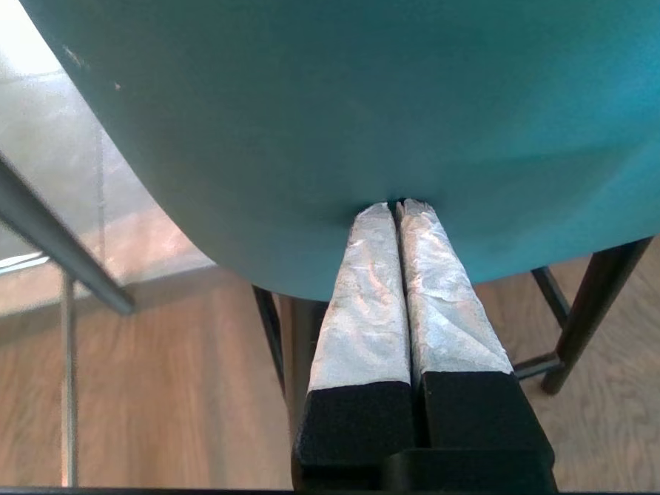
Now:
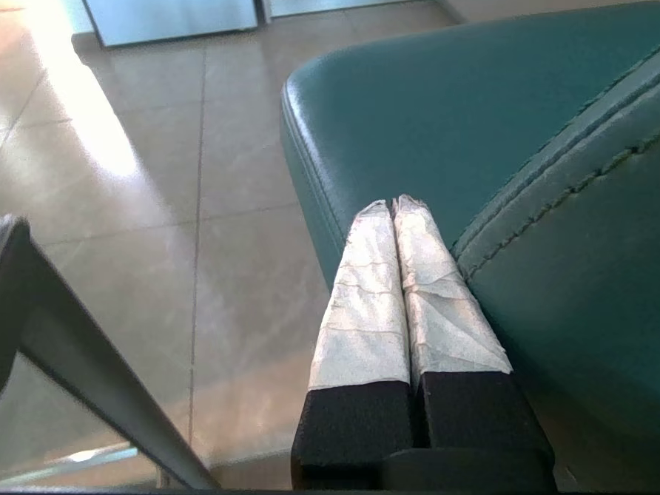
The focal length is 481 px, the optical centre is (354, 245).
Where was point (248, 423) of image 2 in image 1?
[158, 248]
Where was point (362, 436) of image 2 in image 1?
on the gripper
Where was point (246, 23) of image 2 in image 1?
out of view
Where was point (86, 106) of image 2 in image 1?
out of view
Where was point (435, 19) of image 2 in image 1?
out of view
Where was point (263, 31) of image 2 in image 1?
out of view
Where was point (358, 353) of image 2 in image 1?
on the gripper
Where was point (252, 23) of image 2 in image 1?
out of view
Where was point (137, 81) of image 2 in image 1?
out of view
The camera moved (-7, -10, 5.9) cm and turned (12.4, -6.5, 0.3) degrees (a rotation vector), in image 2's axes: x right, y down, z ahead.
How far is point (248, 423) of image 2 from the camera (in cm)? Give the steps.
Same point in image 1: (158, 248)
Lens distortion: small
Corrected for the turn = (158, 248) rotated by (-12.4, 6.5, -0.3) degrees = (216, 353)
Disparity in y = 353 - 423 = -70 px
Pixels from centre = 353 - 245 = 108 px
Depth = (focal length * move down - pixels from centre * move ahead) / disparity = (481 * (-10) - 108 * 5.9) / (-70) = (-4810 - 637.2) / (-70) = -5447.2 / (-70) = 77.8 cm
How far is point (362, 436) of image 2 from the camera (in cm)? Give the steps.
Same point in image 1: it moves with the camera, so can't triangulate
Depth: about 7.1 cm
